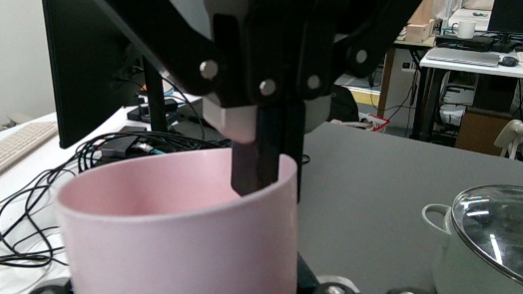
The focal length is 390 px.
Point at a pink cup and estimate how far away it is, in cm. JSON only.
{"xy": [183, 264], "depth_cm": 8.0}
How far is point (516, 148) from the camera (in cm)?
173.2
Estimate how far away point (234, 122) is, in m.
0.132
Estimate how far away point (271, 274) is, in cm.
9.1
